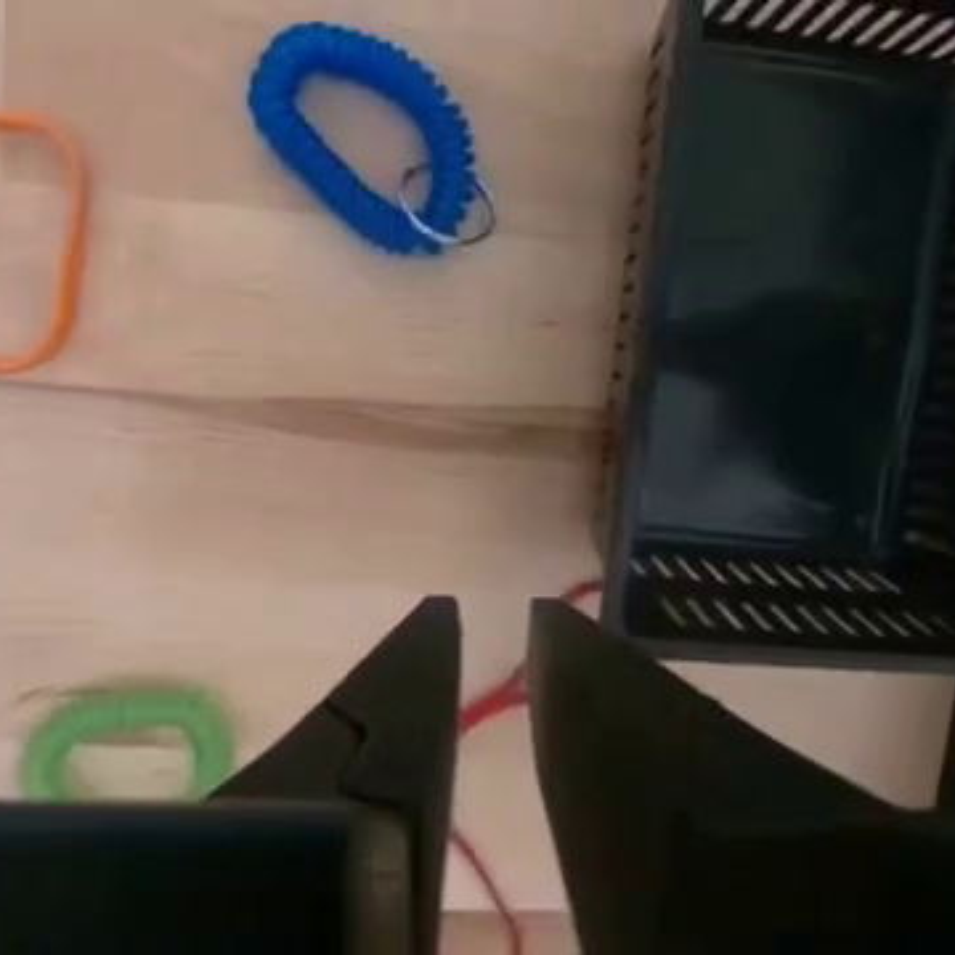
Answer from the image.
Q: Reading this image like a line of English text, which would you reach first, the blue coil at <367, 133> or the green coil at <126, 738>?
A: the green coil
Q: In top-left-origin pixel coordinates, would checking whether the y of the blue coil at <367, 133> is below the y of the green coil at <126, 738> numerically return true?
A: yes
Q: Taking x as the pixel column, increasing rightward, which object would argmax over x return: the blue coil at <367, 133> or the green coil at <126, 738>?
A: the blue coil
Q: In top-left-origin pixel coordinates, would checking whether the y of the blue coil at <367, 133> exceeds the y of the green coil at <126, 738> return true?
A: no
